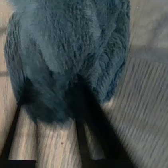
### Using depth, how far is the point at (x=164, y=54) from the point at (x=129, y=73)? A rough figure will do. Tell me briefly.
It comes to 33 mm.

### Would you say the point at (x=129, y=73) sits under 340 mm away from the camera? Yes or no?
Yes

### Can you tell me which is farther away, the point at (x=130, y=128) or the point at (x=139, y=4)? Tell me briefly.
That would be the point at (x=130, y=128).

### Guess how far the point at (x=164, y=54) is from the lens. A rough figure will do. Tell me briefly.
Depth: 248 mm.

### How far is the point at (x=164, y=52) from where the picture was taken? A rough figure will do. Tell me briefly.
247 mm from the camera.

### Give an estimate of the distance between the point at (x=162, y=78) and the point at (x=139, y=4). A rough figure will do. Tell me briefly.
Somewhere around 72 mm.

